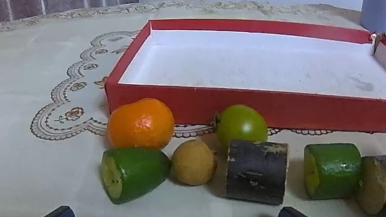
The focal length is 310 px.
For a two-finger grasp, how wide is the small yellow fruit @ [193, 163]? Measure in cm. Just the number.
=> 2.5
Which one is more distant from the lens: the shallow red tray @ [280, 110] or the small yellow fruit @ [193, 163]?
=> shallow red tray
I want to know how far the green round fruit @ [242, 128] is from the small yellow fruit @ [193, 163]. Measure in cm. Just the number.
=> 4.0
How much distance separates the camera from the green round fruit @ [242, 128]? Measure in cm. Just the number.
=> 18.7
